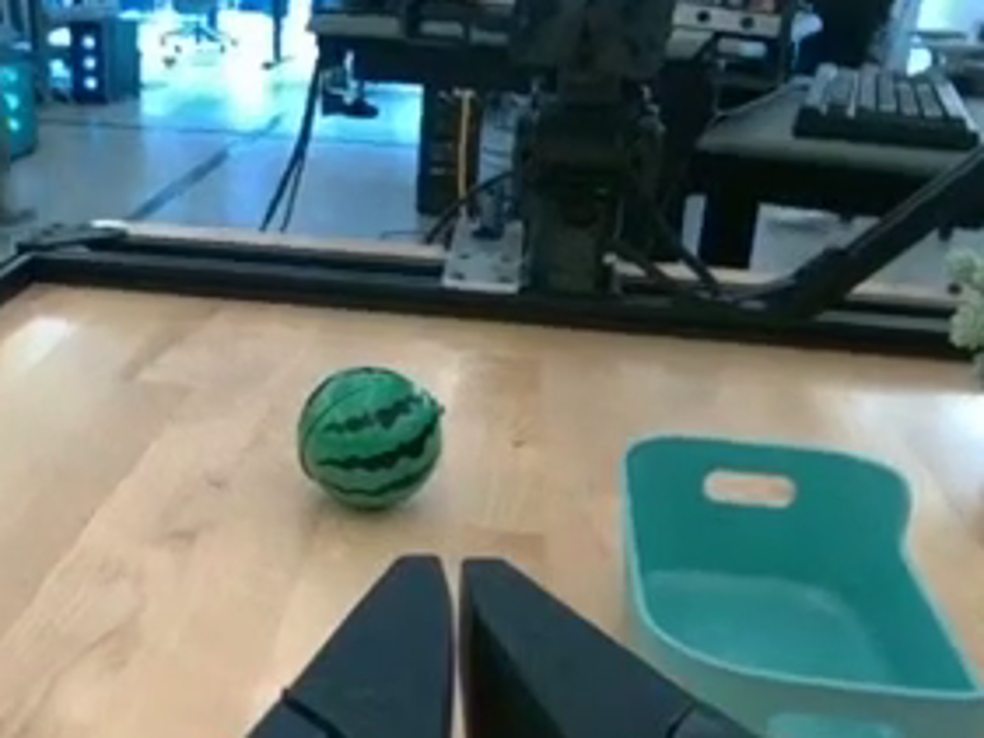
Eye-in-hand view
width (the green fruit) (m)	0.058
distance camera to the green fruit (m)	0.462
